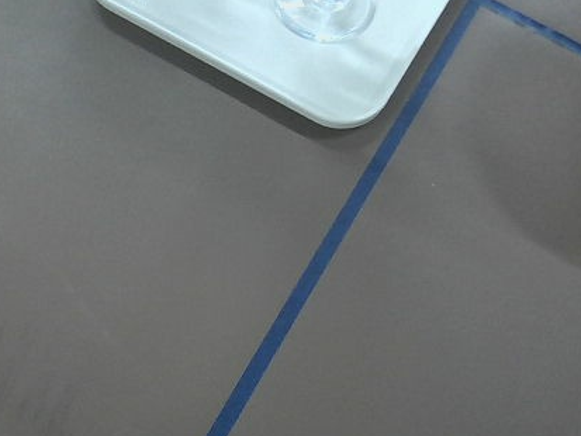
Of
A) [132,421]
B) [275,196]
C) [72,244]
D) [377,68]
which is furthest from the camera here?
[377,68]

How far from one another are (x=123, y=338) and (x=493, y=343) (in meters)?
0.210

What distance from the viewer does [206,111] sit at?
42.0 cm

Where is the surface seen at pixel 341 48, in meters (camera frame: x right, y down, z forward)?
(0.034, -0.113, 0.450)

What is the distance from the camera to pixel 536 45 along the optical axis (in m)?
0.469

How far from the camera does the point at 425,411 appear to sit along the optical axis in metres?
0.355

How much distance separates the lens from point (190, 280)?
1.225 ft

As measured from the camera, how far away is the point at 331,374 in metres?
0.359

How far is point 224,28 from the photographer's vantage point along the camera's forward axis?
44.8cm

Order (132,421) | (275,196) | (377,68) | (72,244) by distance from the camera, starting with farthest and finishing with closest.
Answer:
(377,68), (275,196), (72,244), (132,421)

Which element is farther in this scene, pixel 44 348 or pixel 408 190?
pixel 408 190

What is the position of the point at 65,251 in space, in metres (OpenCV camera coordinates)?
(-0.129, 0.019, 0.373)

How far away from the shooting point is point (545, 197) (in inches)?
16.49

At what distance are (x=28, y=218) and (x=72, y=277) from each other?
4.6cm

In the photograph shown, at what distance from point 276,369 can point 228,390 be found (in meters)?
0.029

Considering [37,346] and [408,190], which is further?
[408,190]

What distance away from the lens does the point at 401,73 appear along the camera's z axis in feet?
1.425

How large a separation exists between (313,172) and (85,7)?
0.190 metres

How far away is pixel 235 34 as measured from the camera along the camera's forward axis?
446mm

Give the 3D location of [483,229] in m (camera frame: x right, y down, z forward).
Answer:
(0.118, 0.008, 0.405)

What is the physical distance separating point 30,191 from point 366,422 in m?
0.236

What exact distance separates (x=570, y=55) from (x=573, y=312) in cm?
18.9
